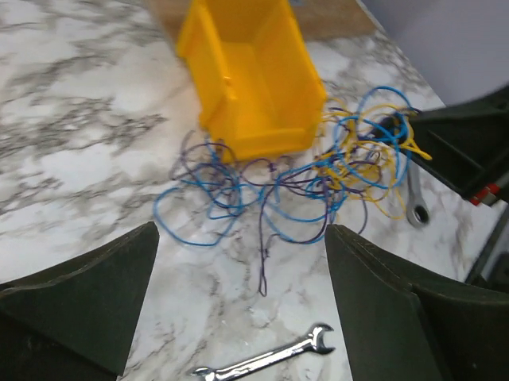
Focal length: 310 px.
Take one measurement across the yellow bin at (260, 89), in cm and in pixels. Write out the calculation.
Physical size ≈ 12.8 cm
Opposite edges: (197, 91), (308, 56)
Size in the image = sqrt((308 - 197)^2 + (91 - 56)^2) = 116 px
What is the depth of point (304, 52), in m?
0.341
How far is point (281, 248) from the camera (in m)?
0.327
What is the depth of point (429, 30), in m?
0.618
